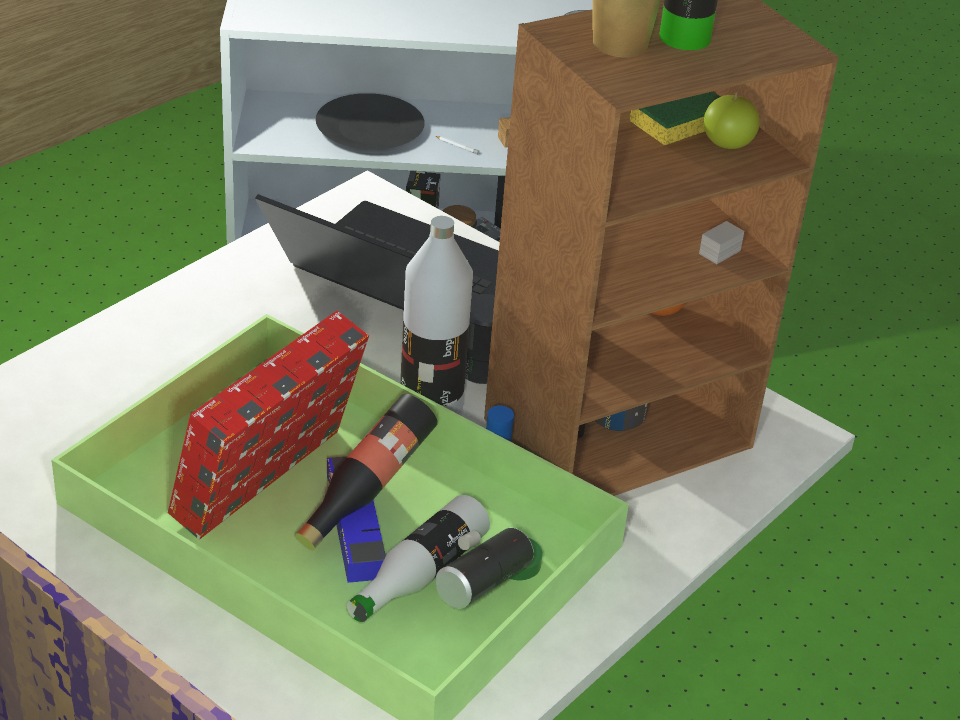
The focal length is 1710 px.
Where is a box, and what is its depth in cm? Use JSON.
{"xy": [265, 423], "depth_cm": 207.4}
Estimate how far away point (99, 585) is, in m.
2.08
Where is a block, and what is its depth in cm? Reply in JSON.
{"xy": [721, 242], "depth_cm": 214.4}
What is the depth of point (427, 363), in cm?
226.9
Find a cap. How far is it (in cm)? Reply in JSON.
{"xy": [469, 540], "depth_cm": 208.7}
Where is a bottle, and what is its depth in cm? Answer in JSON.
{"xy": [421, 555], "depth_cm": 205.3}
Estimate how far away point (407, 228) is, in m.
2.70
